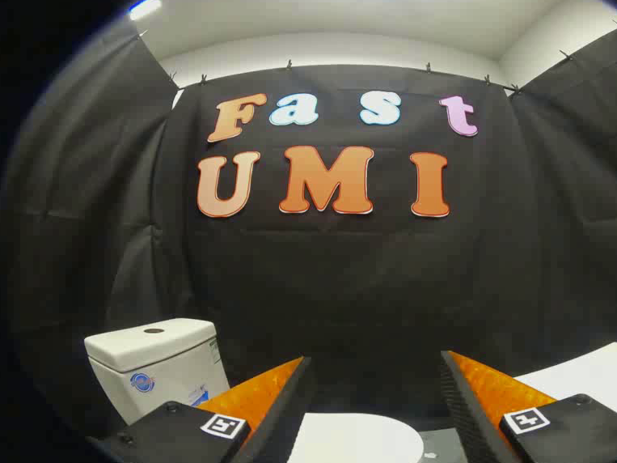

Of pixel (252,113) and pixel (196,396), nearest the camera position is pixel (196,396).
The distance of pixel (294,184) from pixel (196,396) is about 97.9 centimeters.
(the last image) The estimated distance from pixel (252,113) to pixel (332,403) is 169.8 centimeters.
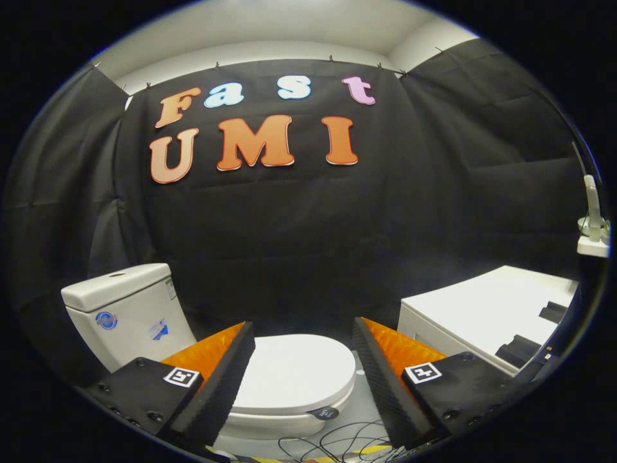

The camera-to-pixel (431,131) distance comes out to 103.7 centimeters.
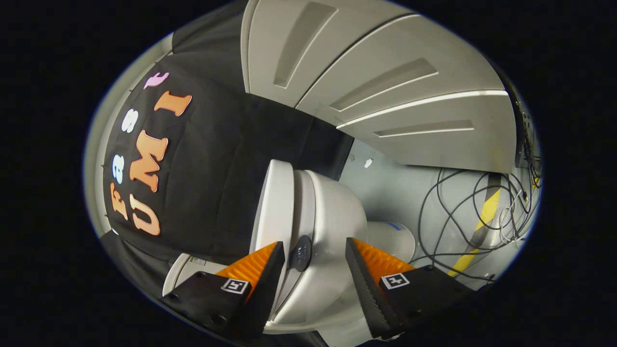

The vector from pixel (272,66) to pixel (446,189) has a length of 54.1 centimeters.
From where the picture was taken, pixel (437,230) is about 33.3 centimeters away.
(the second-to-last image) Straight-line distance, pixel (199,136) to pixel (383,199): 110.5 centimeters.
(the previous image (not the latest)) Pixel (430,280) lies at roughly 110.5 centimeters from the camera.
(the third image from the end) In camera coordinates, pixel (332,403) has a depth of 97.2 centimeters.
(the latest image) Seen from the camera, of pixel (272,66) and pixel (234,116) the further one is pixel (234,116).
